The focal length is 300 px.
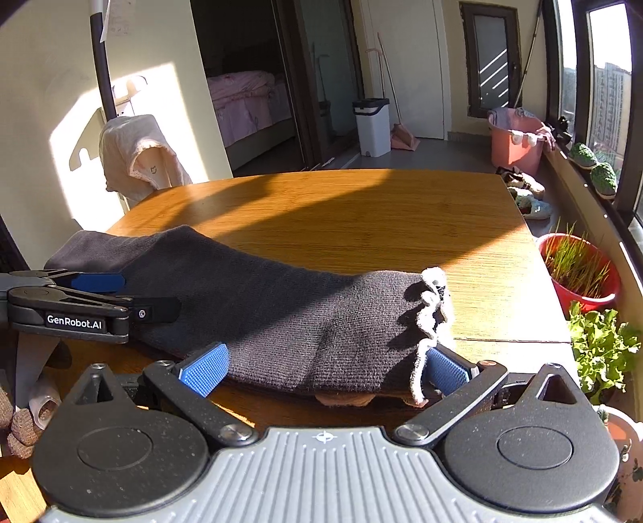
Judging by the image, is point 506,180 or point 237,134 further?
point 237,134

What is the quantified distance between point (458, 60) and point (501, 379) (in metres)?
2.472

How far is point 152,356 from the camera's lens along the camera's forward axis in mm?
193

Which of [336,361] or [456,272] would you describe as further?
[456,272]

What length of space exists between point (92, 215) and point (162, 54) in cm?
52.4

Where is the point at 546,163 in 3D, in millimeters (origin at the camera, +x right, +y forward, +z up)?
(1404, 1424, 695)

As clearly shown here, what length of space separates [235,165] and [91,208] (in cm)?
140.5

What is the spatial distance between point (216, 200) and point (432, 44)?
2.231m

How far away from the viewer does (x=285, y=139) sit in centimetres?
233.3

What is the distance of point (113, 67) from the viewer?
507mm

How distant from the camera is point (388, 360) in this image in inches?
4.80

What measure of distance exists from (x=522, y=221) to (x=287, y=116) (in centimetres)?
239.9

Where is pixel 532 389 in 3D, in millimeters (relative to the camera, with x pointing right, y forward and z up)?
(59, 66, -33)

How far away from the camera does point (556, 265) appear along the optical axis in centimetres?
77.3

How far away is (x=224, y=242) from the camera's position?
302 millimetres

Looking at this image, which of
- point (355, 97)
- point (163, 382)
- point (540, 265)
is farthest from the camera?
point (355, 97)

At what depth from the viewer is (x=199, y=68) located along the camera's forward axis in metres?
0.768

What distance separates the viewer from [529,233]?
23.8cm

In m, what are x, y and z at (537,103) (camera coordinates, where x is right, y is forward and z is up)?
(1.603, 1.570, 1.283)

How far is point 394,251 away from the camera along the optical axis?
0.246 meters

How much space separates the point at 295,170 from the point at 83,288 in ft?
5.629

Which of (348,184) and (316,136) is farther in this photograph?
(316,136)

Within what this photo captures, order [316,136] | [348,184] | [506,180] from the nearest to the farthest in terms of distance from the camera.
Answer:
[348,184], [506,180], [316,136]
